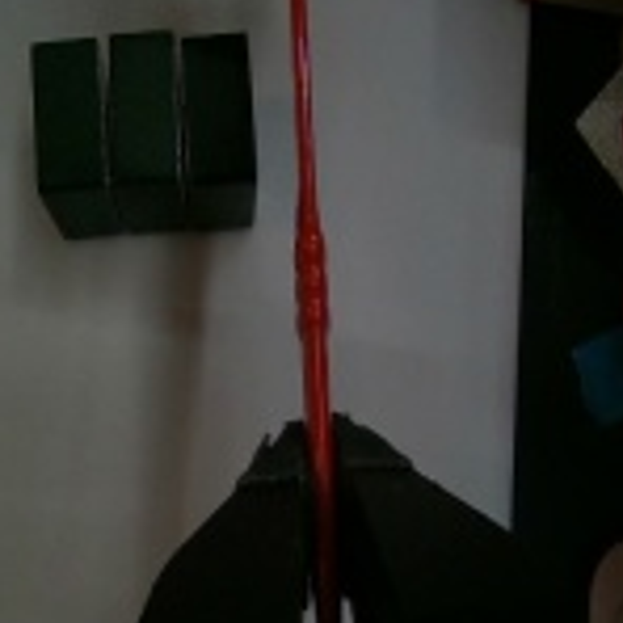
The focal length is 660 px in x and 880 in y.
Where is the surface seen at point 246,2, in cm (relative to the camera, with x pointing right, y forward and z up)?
(-2.4, 24.8, 8.5)

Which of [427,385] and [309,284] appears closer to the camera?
[309,284]

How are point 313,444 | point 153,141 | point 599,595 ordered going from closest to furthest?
1. point 313,444
2. point 153,141
3. point 599,595

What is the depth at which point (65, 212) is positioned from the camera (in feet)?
0.677

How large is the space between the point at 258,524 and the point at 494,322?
167 mm

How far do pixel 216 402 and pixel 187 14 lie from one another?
0.350 ft

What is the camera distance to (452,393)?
23.6 centimetres

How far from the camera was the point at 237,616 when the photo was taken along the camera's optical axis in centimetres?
7.5

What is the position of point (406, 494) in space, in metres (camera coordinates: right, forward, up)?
(0.015, 0.101, -0.021)

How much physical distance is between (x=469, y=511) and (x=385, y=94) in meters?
0.174

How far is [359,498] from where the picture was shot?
100mm

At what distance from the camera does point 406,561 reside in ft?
0.278

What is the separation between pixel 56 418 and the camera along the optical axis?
0.713 feet

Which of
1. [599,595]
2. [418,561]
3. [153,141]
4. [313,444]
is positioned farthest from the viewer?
[599,595]

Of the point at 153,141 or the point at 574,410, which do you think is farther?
the point at 574,410

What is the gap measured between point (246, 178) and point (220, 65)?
27mm

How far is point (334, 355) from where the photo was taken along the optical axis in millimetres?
233

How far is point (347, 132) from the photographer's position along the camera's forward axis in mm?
245

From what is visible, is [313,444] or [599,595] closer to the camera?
[313,444]

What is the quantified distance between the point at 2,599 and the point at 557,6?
25.9 centimetres

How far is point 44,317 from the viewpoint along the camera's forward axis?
22.2cm

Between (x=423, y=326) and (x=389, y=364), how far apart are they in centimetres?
1.6

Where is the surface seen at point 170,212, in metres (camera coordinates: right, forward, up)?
(-0.046, 0.215, 0.024)
